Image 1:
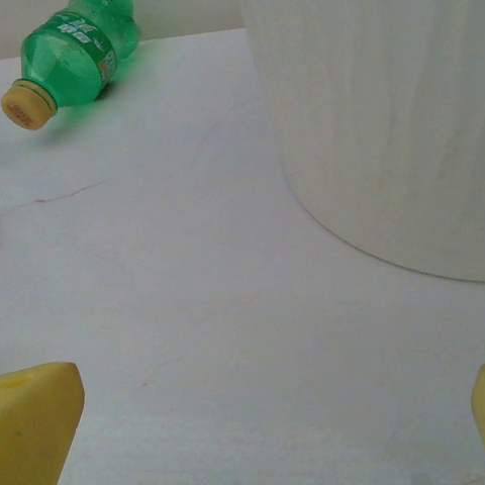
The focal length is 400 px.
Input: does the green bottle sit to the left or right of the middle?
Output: left
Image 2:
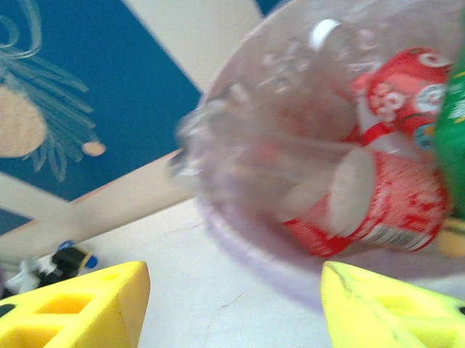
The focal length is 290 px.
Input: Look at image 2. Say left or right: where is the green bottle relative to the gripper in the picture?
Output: right
